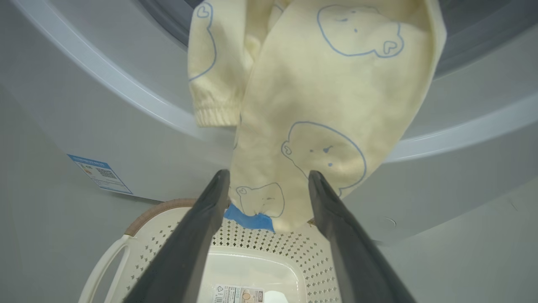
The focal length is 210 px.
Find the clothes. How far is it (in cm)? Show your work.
Location: (319, 105)
Opposite edges: (195, 116), (414, 116)
Size in pixels = 414 − 195 = 219 px
Physical size ≈ 16.4 cm
Distance from the camera = focal length × physical size ÷ size in pixels = 210 × 16.4 ÷ 219 = 15.7 cm
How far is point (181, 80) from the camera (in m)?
0.184
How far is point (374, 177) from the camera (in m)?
0.242
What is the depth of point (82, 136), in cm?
24.0
